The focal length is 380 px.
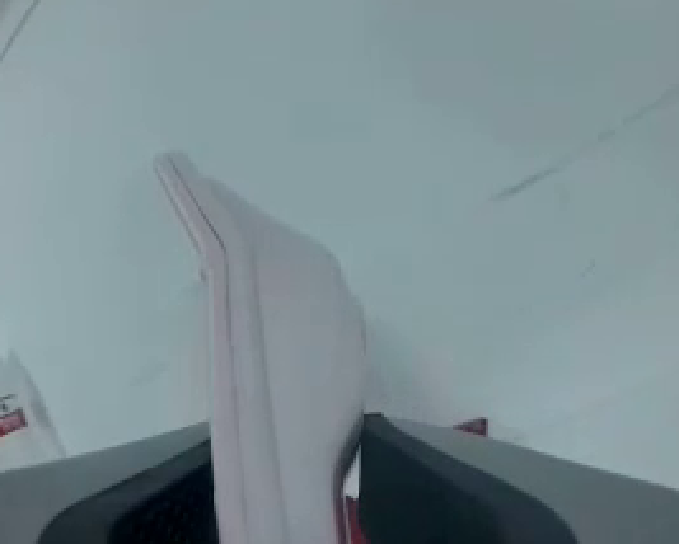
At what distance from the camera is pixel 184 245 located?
62.8 cm

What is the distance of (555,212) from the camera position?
1.393ft

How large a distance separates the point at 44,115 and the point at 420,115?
89.0 cm

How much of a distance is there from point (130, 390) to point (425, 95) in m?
0.77

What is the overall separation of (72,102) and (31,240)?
0.37 metres

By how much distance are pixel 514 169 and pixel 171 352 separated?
2.074 ft

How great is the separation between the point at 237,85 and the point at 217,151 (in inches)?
4.43

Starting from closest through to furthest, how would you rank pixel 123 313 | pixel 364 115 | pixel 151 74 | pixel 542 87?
pixel 542 87 < pixel 364 115 < pixel 151 74 < pixel 123 313

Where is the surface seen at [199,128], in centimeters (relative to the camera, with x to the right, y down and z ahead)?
(-23.5, -23.7, 58.7)

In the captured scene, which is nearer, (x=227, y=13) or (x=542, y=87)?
(x=542, y=87)

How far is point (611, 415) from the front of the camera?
1.407 ft

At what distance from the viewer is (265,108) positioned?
542mm

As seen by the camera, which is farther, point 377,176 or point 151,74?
point 151,74

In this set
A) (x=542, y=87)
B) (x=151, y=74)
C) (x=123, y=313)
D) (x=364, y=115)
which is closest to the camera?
(x=542, y=87)

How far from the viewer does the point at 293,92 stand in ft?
1.72

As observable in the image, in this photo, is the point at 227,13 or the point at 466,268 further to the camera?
the point at 227,13

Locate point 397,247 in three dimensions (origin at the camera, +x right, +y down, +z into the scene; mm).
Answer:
(77, -31, 504)

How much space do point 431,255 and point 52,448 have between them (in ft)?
3.61

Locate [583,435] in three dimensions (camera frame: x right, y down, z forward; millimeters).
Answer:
(316, 221, 446)

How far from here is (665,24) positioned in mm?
330

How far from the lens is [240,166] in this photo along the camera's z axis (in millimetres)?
571

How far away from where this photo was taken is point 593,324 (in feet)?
1.40

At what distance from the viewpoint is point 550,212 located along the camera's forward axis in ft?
1.40
